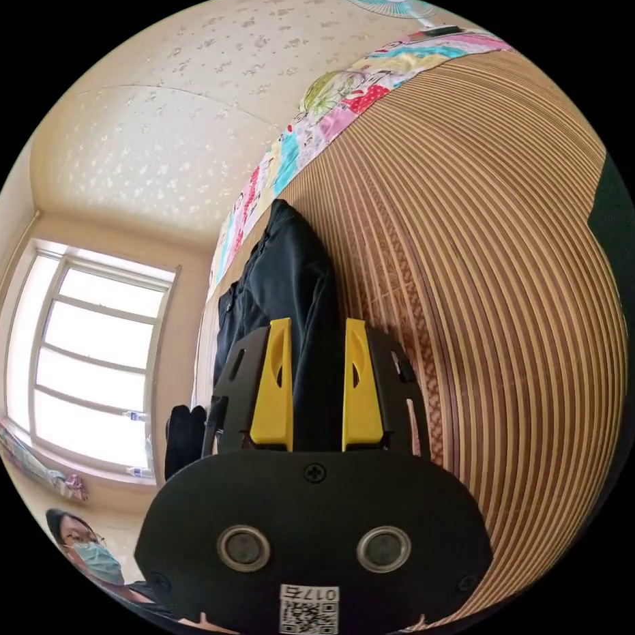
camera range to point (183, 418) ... 59.5 cm
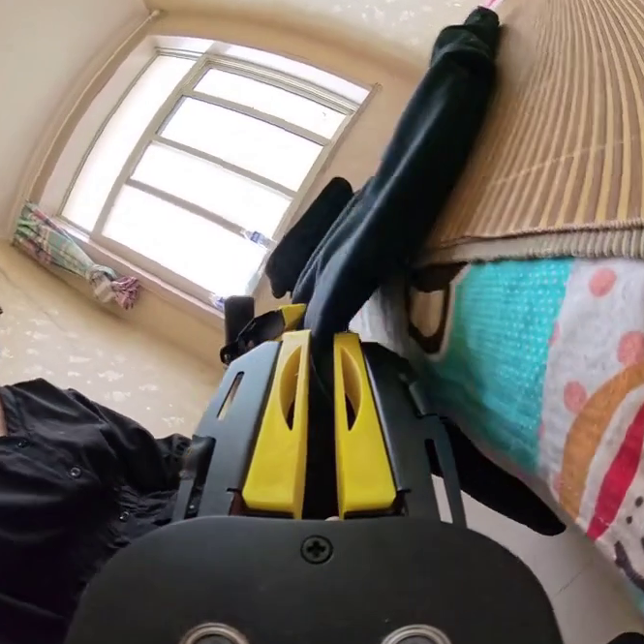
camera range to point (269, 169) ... 176.8 cm
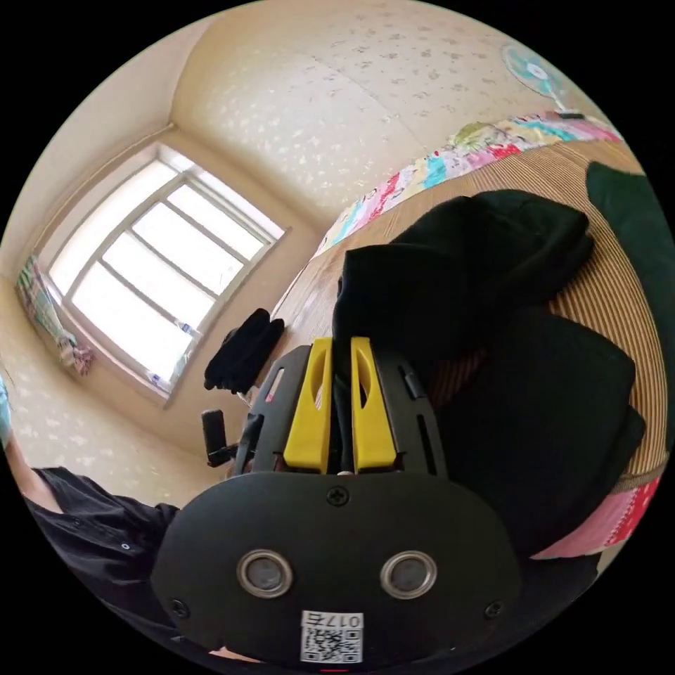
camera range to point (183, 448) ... 117.8 cm
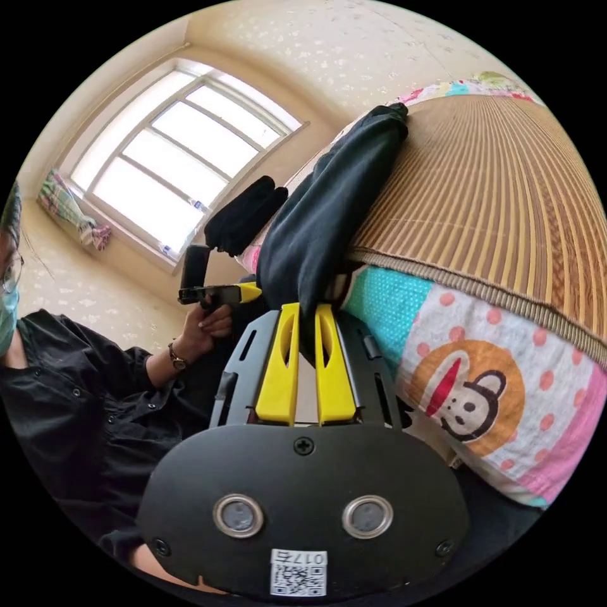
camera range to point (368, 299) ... 13.9 cm
